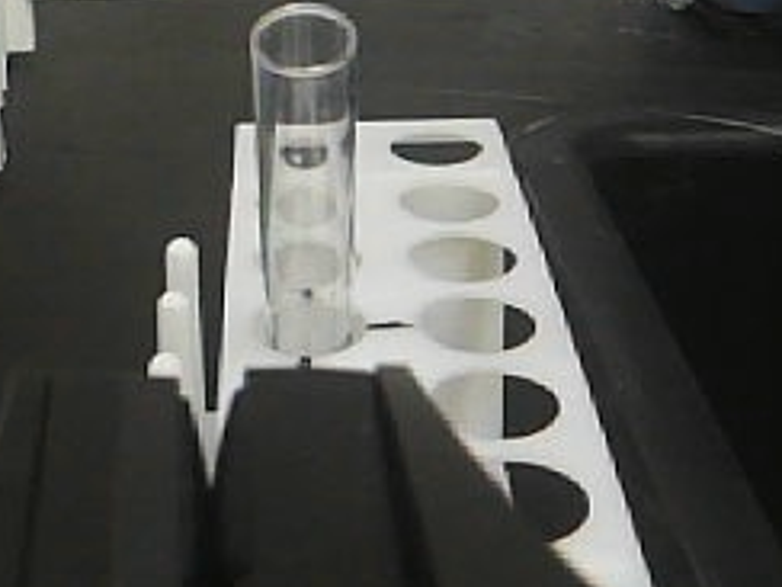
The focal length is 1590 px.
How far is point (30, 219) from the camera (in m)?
0.592
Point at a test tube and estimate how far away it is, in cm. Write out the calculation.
Position in the image: (306, 46)
Endpoints: (261, 181), (354, 181)
Span in the image = 354 - 261 = 93 px
Physical span ≈ 2.0 cm
Distance = focal length × physical span / span in the image = 1590 × 2.0 / 93 = 34.2 cm
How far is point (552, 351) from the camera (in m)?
0.319
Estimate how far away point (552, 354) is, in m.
0.318
